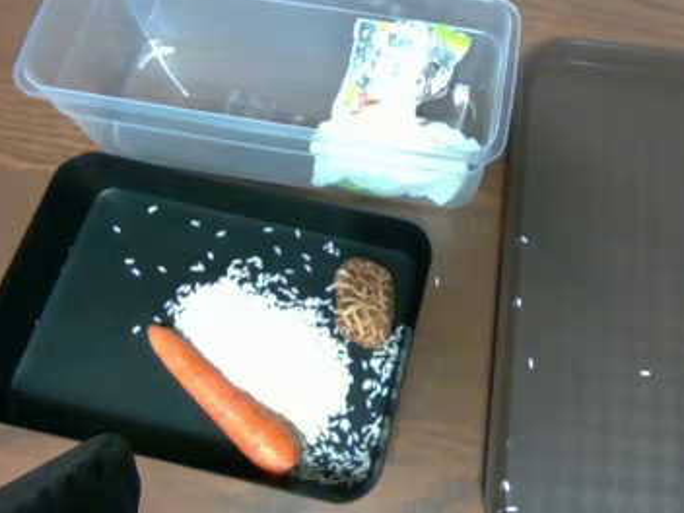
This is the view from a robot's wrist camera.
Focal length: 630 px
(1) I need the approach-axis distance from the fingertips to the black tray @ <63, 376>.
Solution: 26.6 centimetres.
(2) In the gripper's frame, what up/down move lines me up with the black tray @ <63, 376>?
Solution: 19.4 centimetres down.
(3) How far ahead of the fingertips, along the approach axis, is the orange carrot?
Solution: 22.9 centimetres.
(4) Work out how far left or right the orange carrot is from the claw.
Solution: 11.1 centimetres left.
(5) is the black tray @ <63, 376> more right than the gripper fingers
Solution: No.
